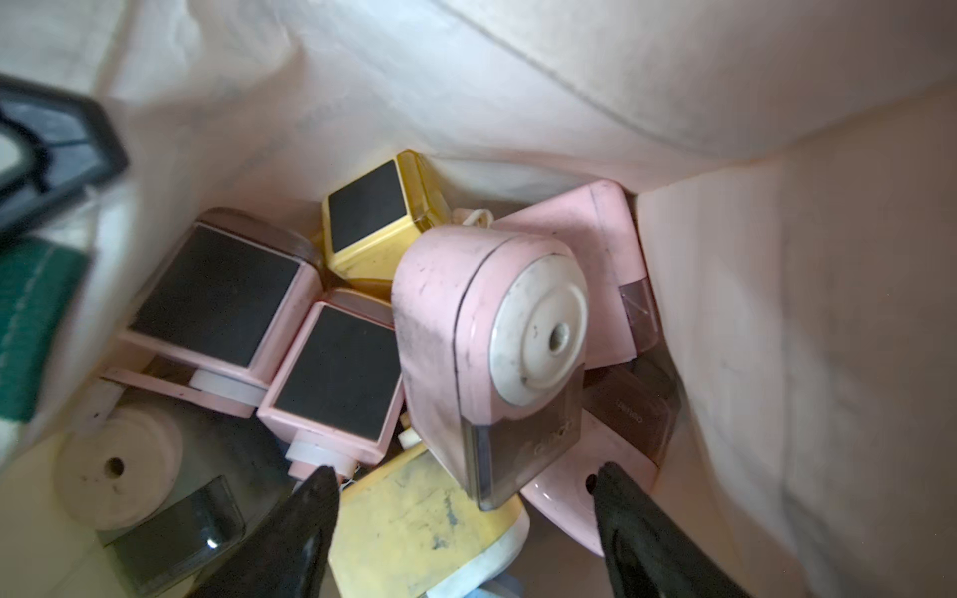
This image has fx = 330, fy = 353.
how far should the hand go to the side and up or down to be in front of the yellow sharpener at (x=377, y=215) Left 1.7 inches and up 2.0 inches
how far should the hand go to the side and up or down to be in front of the pink sharpener at (x=490, y=291) Right 0.2 inches and up 1.9 inches
After a 2 inches push forward along its pointing axis, is the end effector still shy of the yellow sharpener at (x=377, y=215)? Answer yes or no. Yes
What is the projected distance from the fingertips to the pink sharpener at (x=490, y=291) along the approach direction? Approximately 0.7 inches
